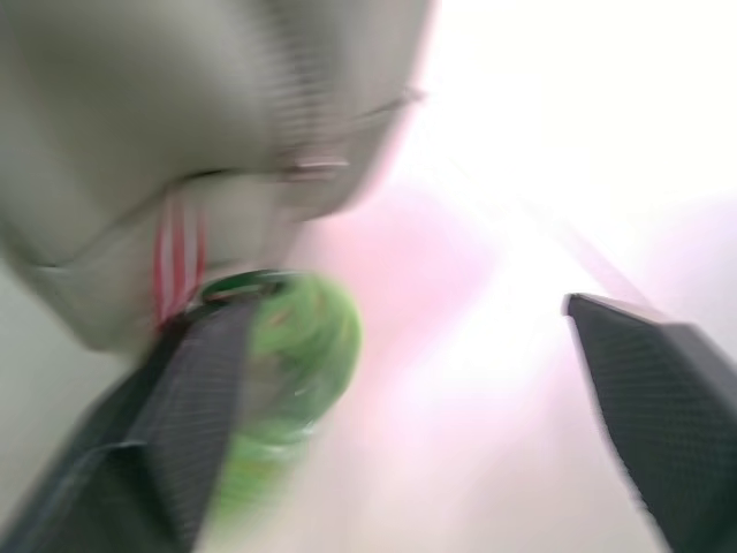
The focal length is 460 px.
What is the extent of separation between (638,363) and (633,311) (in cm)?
1.0

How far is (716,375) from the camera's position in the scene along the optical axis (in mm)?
64

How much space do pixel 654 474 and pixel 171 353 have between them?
0.258 ft

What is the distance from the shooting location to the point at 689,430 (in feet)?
0.221

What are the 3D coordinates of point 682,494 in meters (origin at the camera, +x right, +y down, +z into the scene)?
(0.048, 0.033, 0.068)

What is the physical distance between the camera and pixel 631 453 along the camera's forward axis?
0.260 feet

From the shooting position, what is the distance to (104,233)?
87 millimetres

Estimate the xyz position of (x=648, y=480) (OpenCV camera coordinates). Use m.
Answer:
(0.047, 0.034, 0.074)

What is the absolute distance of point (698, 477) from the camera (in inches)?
2.59

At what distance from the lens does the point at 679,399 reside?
68mm

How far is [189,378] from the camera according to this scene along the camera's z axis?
0.066m

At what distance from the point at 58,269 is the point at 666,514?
0.372ft

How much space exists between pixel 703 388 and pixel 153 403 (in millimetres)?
76

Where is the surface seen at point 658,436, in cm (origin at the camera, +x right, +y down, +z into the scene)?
(4.8, 2.6, 7.3)

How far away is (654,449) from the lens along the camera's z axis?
2.92 inches

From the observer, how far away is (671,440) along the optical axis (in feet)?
0.232
